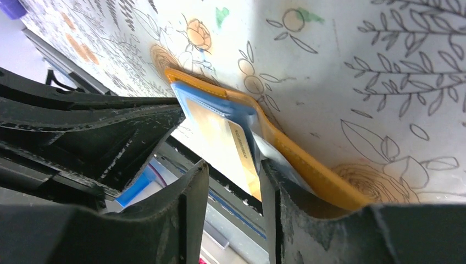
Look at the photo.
Operator: Which direction, left or right, aligns the end effector with the card holder seen at [331, 187]?
Robot: right
